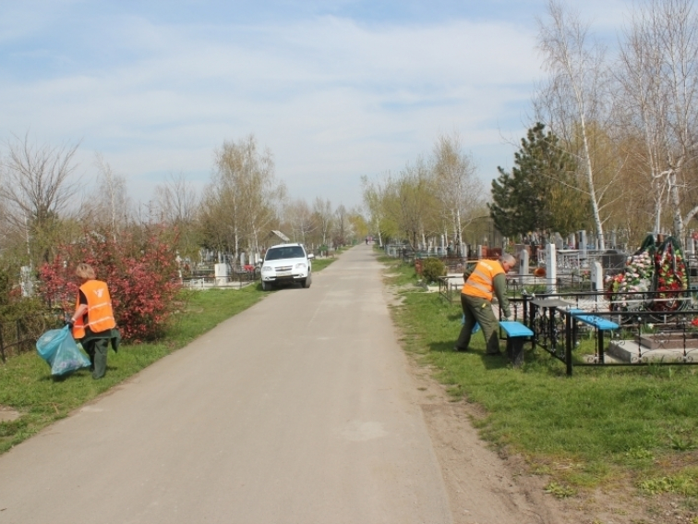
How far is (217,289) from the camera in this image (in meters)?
28.8

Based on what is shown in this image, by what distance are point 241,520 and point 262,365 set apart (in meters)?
5.81

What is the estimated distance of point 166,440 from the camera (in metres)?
6.28

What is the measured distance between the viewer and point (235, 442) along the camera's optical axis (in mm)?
6118

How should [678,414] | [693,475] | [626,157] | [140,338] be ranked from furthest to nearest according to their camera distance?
[626,157] > [140,338] > [678,414] > [693,475]

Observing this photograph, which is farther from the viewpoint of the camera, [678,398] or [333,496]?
[678,398]

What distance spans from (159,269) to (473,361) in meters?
6.39

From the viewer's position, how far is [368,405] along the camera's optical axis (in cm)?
750

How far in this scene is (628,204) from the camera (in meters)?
30.9

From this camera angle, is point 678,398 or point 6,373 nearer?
point 678,398

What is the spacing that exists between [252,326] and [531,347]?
23.6 feet

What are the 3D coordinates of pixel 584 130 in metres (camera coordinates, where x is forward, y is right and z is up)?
(23.85, 8.26, 4.59)

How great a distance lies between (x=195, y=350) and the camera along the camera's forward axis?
12.0 meters

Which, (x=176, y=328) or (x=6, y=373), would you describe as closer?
(x=6, y=373)

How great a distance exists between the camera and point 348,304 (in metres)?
20.0

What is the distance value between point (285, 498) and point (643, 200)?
1043 inches

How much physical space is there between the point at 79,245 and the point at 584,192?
24.2 meters

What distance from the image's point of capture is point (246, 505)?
4623mm

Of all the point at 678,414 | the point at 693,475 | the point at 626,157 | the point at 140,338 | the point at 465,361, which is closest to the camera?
the point at 693,475

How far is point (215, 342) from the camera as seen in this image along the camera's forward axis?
13.0 metres

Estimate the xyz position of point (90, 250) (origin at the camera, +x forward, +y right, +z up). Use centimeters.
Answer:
(1224, -470, 20)

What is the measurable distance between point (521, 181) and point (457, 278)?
1277 cm

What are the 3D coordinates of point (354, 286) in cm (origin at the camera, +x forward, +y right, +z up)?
(2815, 21, -100)
